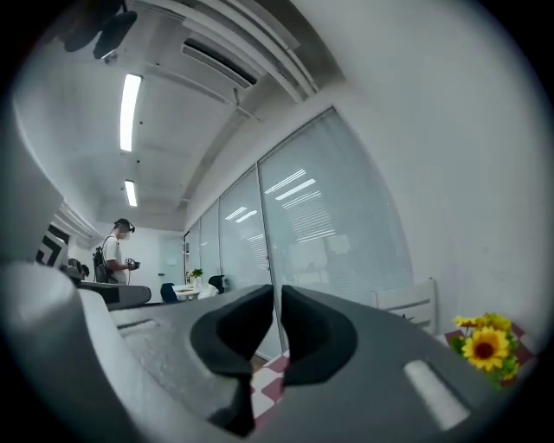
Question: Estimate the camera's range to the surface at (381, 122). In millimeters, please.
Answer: 680

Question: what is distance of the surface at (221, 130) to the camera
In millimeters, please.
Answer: 2093

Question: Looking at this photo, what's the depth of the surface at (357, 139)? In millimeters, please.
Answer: 813

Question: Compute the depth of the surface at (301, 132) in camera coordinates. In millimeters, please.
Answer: 1191

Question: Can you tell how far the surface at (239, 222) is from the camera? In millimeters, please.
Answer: 1674

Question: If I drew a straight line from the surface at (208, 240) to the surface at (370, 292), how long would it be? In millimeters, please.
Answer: 2604

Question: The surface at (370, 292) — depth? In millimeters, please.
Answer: 653

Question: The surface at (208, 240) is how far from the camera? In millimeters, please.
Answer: 2382

